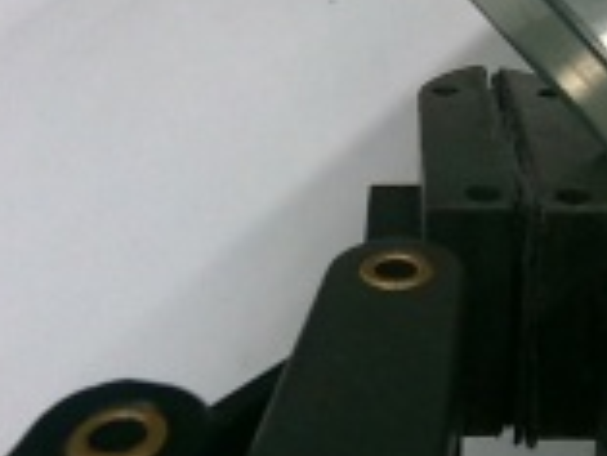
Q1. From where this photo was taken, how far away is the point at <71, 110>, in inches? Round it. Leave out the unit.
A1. 7

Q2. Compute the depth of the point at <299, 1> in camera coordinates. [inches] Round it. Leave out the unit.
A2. 6

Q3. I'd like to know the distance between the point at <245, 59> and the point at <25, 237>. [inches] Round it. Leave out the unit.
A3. 2

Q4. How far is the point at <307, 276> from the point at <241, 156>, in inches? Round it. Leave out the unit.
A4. 1

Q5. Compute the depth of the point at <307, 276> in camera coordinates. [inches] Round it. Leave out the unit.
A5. 5

